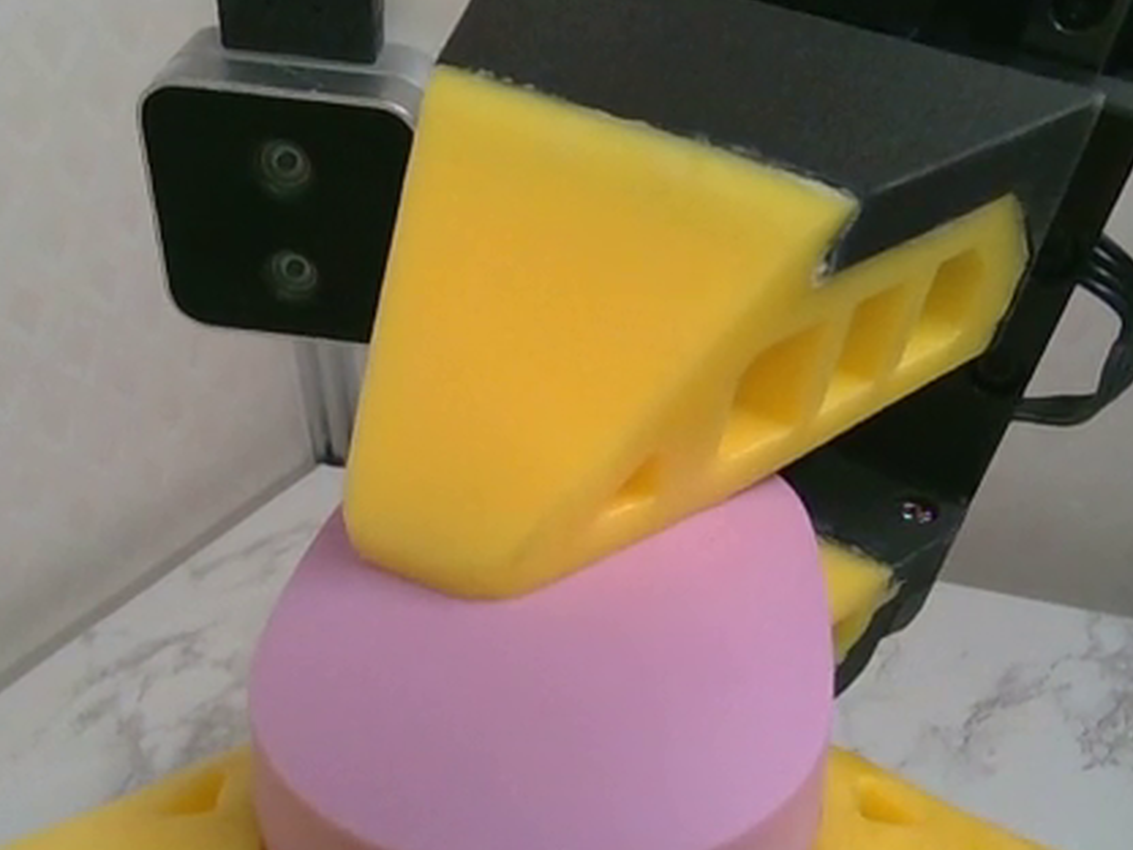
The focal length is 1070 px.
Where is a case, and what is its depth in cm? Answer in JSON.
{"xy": [535, 739], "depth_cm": 6.3}
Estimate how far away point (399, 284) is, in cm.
7.5
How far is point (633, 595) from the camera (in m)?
0.074
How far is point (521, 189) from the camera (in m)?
0.073
